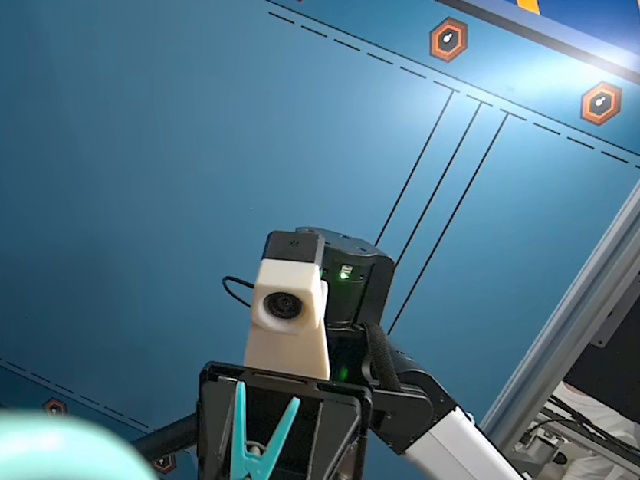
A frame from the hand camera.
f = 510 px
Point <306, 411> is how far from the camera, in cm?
30.3 cm.
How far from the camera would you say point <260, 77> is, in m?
0.699 m from the camera.
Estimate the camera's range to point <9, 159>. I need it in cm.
It's 66.9 cm away.
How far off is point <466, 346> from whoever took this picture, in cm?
The camera is 79.9 cm from point <466, 346>.
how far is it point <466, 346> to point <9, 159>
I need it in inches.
Straight line: 27.3 in.
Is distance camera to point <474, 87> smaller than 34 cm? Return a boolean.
False
